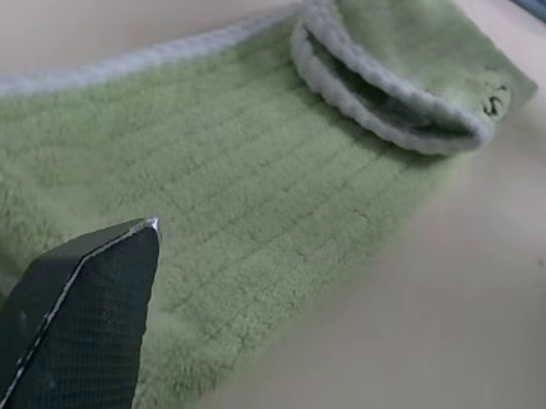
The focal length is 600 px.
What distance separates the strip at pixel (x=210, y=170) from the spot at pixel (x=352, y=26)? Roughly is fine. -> Taking depth into account, the strip at pixel (x=210, y=170) and the spot at pixel (x=352, y=26) are 11 cm apart.
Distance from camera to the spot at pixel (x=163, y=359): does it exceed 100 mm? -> yep
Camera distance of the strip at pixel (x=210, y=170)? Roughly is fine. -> Seen from the camera, the strip at pixel (x=210, y=170) lies at a depth of 21 cm.
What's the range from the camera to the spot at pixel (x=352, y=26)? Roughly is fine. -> The spot at pixel (x=352, y=26) sits 27 cm from the camera.
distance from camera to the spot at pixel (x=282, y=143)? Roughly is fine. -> The spot at pixel (x=282, y=143) appears at a camera distance of 24 cm.
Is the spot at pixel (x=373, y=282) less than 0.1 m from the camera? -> nope
